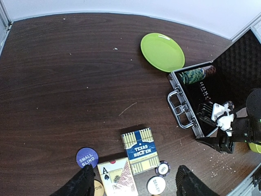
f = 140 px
[request] Find the offset of the white disc seen at 155,184 from the fingertip point, expressed in the gripper frame. (in cm) A rough figure will do.
[reply] Right: 5 cm / down: 20 cm / forward: 11 cm
[request] Determine whether the blue deck seen at 140,150 is within 50 cm of the end-effector fingertips.
[reply] Yes
[request] Which do the jaws come closer to, the loose chip seen at 163,168 or the case seen at 185,110?
[reply] The loose chip
[request] State the lateral offset of the purple disc seen at 86,157 with respect to the gripper tips. (in cm) A rough figure will do.
[reply] Left: 10 cm
